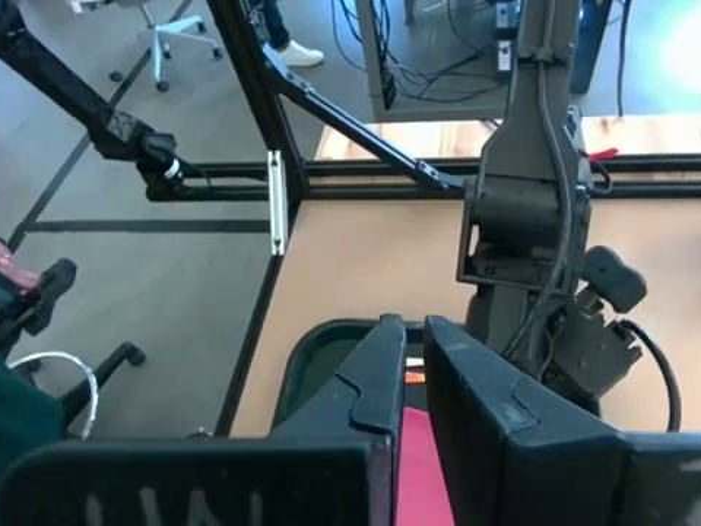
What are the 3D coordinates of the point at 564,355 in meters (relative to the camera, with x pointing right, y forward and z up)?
(0.168, 0.364, -0.073)

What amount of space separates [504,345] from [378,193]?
0.50m

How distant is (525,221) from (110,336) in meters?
1.94

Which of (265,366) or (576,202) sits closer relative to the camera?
(576,202)

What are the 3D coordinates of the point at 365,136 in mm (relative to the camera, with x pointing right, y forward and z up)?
(23, 681, 181)

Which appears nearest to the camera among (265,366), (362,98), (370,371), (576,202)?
(370,371)

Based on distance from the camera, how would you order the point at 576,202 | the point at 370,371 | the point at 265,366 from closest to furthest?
the point at 370,371 → the point at 576,202 → the point at 265,366

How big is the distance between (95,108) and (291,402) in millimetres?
510

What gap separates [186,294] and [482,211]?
1828 mm

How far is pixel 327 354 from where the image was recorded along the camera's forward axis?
0.62 m

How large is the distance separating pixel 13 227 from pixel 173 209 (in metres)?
0.84

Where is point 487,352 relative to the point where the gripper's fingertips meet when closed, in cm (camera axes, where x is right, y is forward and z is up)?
(0.7, -2.4, 0.1)

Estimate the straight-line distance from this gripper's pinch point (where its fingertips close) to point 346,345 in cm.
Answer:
52.5

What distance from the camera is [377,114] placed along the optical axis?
6.848 feet

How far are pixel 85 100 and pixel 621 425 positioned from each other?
812mm

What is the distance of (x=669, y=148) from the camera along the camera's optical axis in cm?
72.6

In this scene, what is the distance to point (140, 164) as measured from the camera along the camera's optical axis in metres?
0.81

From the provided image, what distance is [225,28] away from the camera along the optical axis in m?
0.57

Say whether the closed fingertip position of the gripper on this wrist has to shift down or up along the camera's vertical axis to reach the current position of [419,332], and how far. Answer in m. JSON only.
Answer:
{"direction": "down", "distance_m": 0.070}

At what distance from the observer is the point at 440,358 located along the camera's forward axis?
0.09 meters

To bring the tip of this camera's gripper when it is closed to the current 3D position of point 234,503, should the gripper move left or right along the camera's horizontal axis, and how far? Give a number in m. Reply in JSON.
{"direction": "left", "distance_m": 0.026}

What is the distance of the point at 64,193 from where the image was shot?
100.57 inches

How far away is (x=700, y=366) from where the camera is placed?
1.710 ft

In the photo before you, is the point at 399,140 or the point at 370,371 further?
the point at 399,140

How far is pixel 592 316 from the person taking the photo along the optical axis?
1.207ft

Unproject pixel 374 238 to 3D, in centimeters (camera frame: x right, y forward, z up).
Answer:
(3.8, 73.4, 3.7)

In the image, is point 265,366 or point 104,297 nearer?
point 265,366
